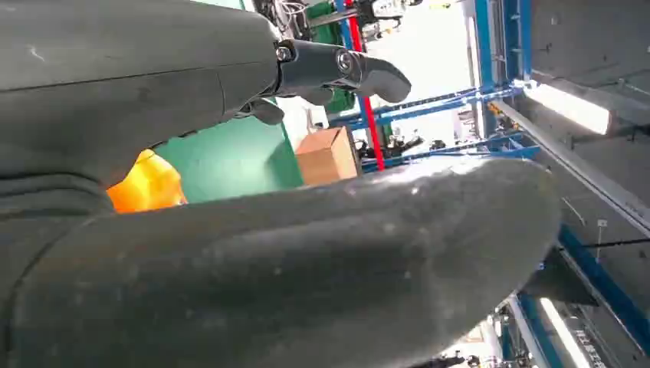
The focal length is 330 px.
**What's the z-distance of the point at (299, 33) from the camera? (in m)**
Its depth is about 1.163 m.

